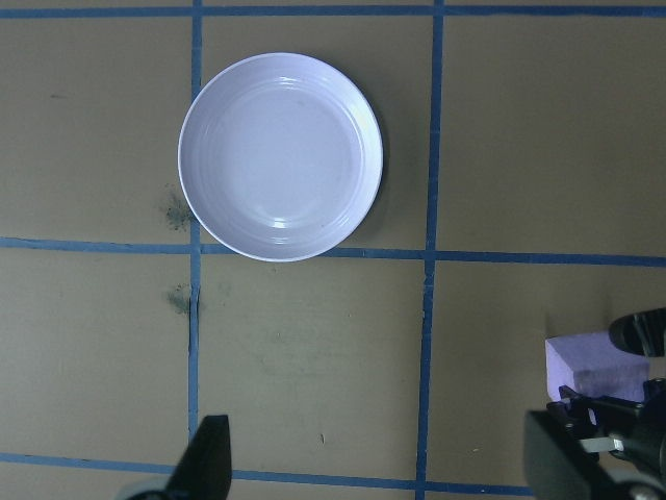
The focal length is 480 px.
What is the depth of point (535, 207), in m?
0.47
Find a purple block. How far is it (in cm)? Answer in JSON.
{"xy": [584, 361], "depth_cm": 40.6}
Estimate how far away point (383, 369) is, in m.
0.49
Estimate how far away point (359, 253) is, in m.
0.49
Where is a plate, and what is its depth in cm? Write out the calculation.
Pixel: (281, 141)
Endpoints: (280, 53), (280, 260)
Size in the image = 260 - 53 = 207 px
Actual size: about 19.8 cm
Depth = focal length * actual size / size in the image = 480 * 19.8 / 207 = 45.9 cm
